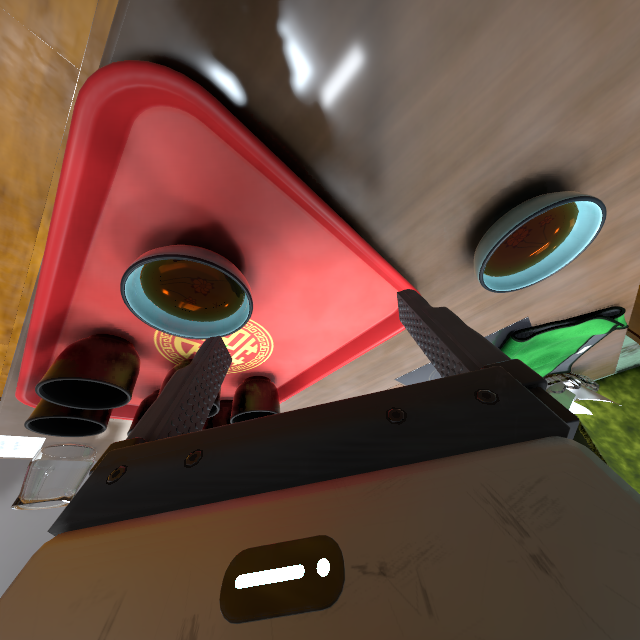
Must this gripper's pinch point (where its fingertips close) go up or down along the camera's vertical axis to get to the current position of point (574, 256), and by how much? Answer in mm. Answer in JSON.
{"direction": "up", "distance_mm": 55}

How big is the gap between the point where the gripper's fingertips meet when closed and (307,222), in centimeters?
7.5

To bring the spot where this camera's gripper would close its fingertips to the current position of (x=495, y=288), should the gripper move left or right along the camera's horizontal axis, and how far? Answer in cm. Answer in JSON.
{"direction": "right", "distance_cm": 15.8}

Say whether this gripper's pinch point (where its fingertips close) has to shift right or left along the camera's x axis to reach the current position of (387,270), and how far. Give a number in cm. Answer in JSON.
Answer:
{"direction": "right", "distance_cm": 5.9}

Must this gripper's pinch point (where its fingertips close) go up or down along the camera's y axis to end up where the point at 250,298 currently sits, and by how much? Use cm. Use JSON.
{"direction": "up", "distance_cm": 2.0}

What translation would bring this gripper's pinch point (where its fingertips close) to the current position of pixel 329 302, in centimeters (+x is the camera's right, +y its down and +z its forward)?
(1.5, -2.2, 8.2)

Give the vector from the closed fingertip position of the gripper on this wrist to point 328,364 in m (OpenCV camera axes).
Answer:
(0.017, 0.052, 0.156)

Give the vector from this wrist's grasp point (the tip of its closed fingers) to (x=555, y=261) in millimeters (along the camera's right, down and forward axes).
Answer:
(202, -53, 49)

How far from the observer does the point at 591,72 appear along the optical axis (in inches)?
5.13

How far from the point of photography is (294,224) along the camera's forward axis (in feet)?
0.56

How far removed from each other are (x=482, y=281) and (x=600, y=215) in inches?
3.06

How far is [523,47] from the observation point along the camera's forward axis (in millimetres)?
119

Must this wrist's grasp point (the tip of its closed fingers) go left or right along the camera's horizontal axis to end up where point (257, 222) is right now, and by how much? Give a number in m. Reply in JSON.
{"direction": "left", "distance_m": 0.036}

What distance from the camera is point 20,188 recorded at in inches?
25.13

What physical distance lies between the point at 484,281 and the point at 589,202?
0.245 feet

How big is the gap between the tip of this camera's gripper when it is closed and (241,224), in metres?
0.09

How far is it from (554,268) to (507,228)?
7.9cm

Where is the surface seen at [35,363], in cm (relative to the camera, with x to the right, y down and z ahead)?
(-26.0, 4.0, 22.1)

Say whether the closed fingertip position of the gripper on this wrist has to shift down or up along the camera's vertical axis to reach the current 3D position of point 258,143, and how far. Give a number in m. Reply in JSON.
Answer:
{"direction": "up", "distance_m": 0.090}

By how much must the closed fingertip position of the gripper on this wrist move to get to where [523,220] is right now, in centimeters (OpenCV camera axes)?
(14.0, -7.0, 0.6)
